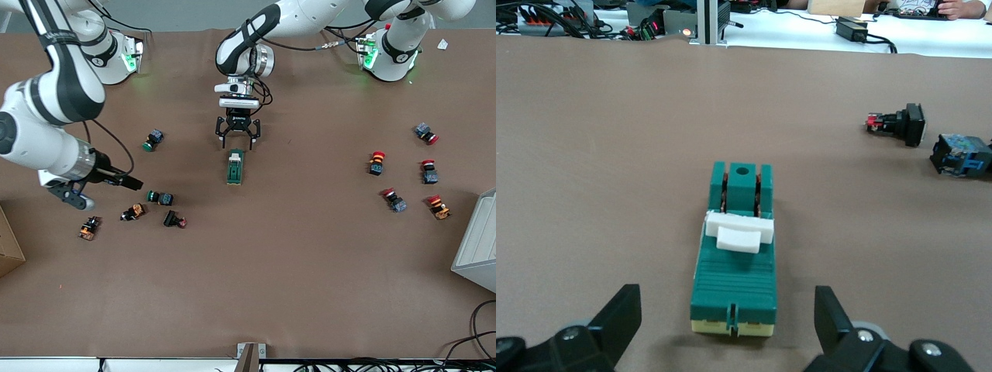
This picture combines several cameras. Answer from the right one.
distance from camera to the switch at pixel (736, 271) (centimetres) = 16
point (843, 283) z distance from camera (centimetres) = 19
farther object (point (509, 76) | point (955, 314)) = point (509, 76)
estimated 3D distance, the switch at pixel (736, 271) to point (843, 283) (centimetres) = 8
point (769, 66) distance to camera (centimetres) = 55
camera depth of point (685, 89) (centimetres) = 44
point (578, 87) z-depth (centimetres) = 42
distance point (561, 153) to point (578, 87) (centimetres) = 18
